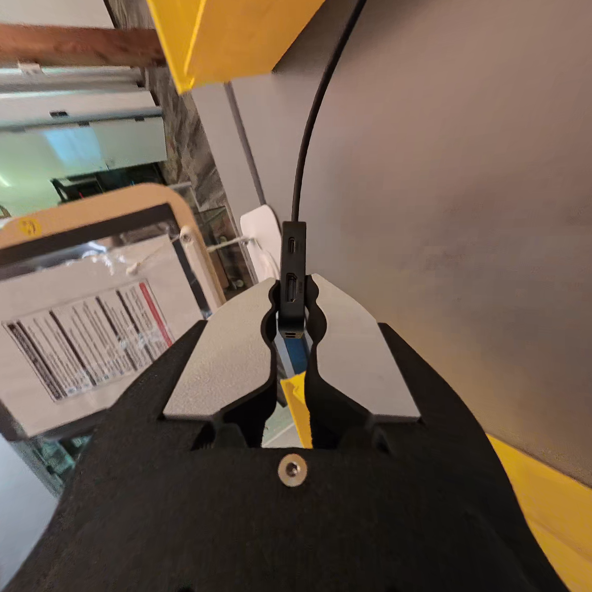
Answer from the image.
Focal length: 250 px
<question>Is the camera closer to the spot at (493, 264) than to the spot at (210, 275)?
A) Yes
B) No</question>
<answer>A)</answer>
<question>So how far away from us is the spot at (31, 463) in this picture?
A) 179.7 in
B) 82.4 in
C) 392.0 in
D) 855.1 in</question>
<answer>B)</answer>
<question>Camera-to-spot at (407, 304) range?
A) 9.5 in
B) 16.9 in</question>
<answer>A)</answer>
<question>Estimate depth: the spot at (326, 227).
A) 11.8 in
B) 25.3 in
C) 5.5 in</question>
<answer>A)</answer>
